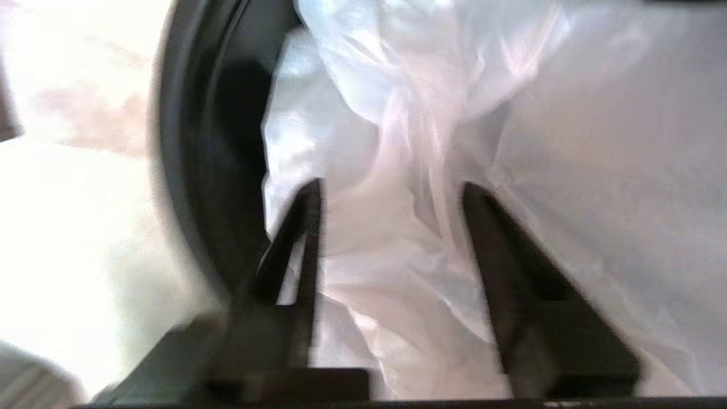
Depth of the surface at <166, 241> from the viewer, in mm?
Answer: The camera is separated from the surface at <166, 241> by 568 millimeters.
